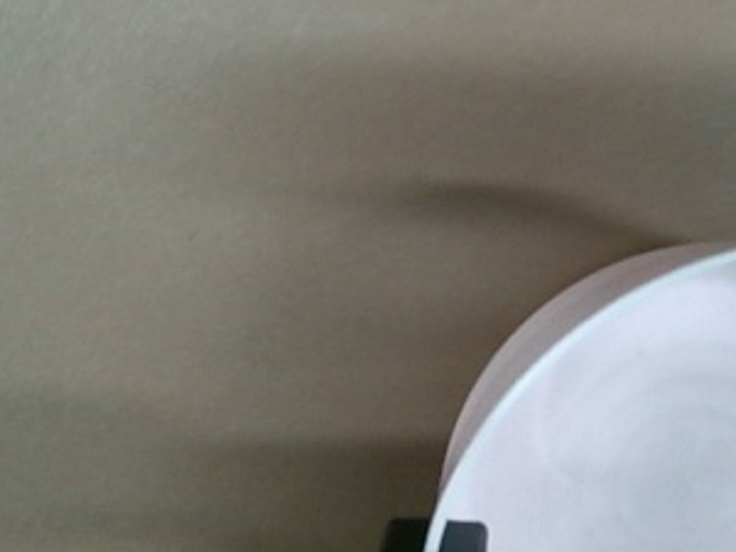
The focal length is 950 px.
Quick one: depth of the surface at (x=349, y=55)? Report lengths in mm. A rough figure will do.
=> I'd estimate 187 mm.
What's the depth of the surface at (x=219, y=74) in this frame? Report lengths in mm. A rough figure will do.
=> 189 mm from the camera.
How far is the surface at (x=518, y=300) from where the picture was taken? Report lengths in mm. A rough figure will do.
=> 197 mm.
